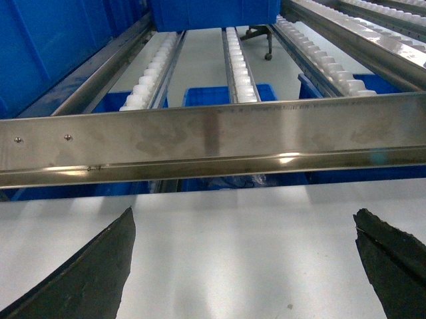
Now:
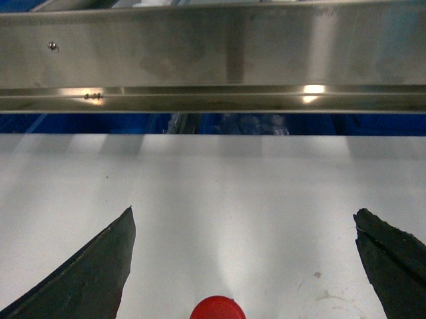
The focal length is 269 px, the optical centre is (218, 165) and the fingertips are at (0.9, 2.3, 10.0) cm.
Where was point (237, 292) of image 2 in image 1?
out of view
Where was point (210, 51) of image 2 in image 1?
[191, 135]
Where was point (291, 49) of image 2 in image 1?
[255, 131]
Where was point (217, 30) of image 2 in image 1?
[195, 121]
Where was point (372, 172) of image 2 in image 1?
[327, 214]
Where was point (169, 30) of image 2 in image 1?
[159, 123]
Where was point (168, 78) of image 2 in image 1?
[158, 155]
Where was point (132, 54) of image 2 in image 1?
[130, 140]
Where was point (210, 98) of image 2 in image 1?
[191, 165]
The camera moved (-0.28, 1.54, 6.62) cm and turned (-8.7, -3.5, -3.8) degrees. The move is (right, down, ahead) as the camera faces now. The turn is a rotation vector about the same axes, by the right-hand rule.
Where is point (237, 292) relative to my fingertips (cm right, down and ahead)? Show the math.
Match in image 1: out of view, so can't triangulate
Depth ≈ 24.3 cm
Right of the camera = (x - centre x) × depth / focal length = (237 - 218) × 24.3 / 269 = 1.7 cm
Down from the camera = (y - centre y) × depth / focal length = (292 - 165) × 24.3 / 269 = 11.5 cm
From the fingertips = (right, down, depth) - fingertips = (1.7, 11.5, 24.3) - (0.9, 2.3, 10.0) = (0.8, 9.2, 14.3) cm
Between the fingers? no
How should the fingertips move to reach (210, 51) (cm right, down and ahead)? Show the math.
Match in image 1: (191, 135)
Lens distortion: small
With the camera's turn undone = (191, 135) rotated by (8.7, 3.5, 3.8) degrees = (210, 92)
Parallax in y = 92 - 51 = 41 px
Pixels from centre = 92 - 165 = -73 px
Depth = (focal length × move down - pixels from centre × move ahead) / parallax = (269 × 1.54 - (-73) × 6.62) / 41 = (414.26 - (-483.26)) / 41 = 897.52 / 41 = 21.9 cm
Right of the camera = (x - centre x) × depth / focal length = (210 - 218) × 21.9 / 269 = -0.7 cm
Down from the camera = (y - centre y) × depth / focal length = (51 - 165) × 21.9 / 269 = -9.3 cm
From the fingertips = (right, down, depth) - fingertips = (-0.7, -9.3, 21.9) - (0.9, 2.3, 10.0) = (-1.6, -11.6, 11.9) cm
Between the fingers? no
